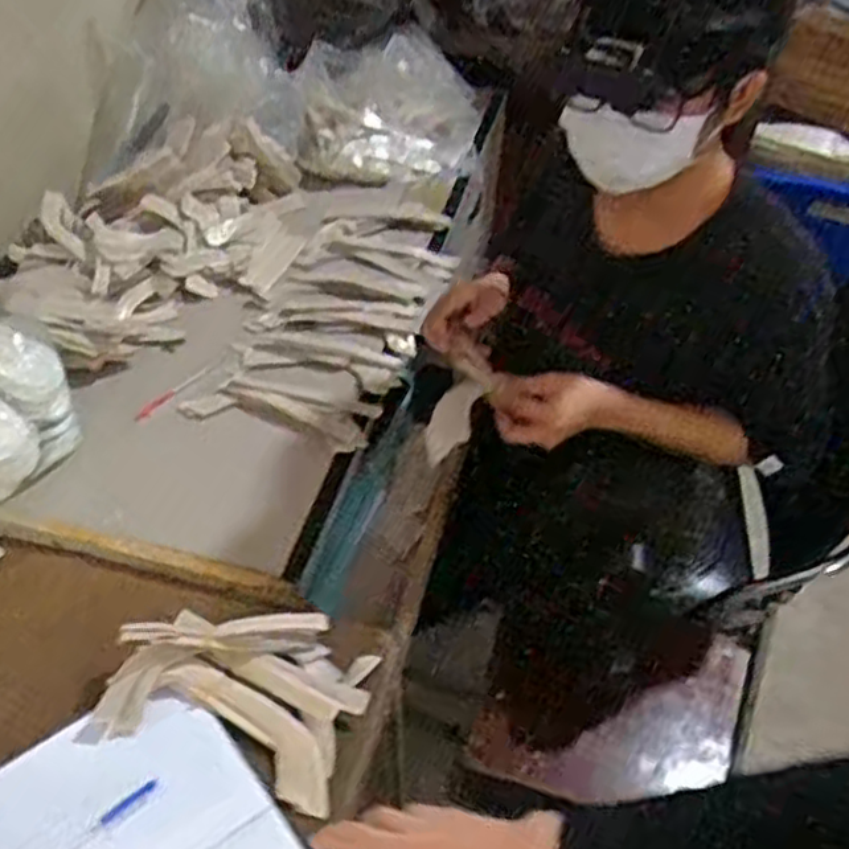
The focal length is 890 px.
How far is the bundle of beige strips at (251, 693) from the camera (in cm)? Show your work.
Opposite edges: (119, 627), (365, 711)
Actual span ≈ 23.2 cm
Span in pixels = √((365 - 119)² + (711 - 627)²) = 260 px
Distance = focal length · actual span / span in pixels = 890 · 23.2 / 260 = 79.4 cm
